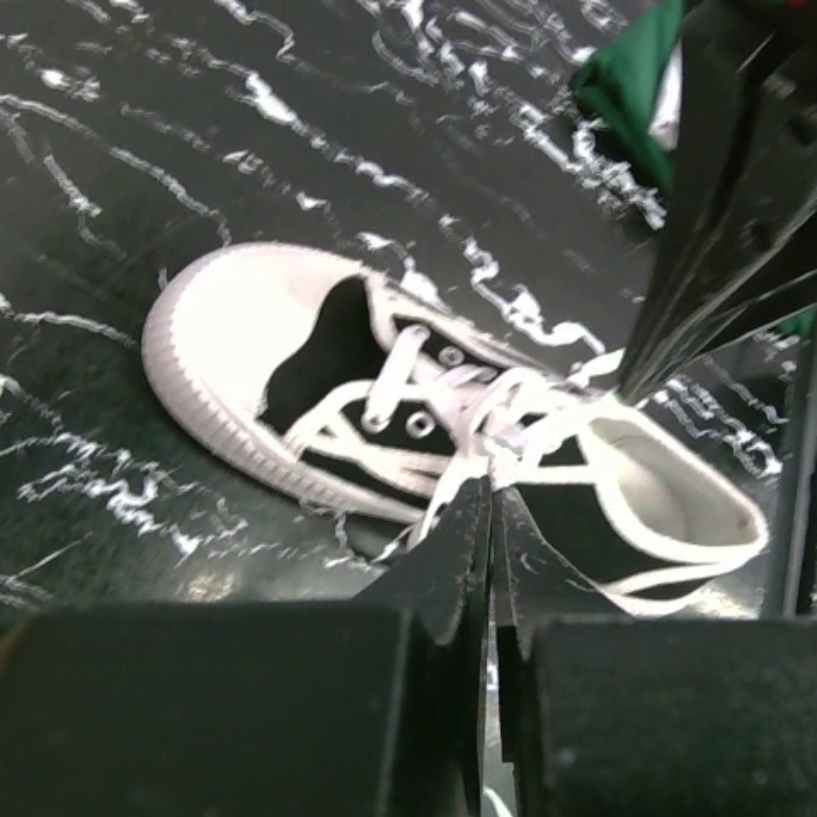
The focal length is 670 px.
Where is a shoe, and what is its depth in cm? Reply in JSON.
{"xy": [329, 383], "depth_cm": 23.6}
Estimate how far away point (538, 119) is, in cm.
40.3
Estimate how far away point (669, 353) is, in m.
0.211
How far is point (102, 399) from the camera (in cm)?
23.4
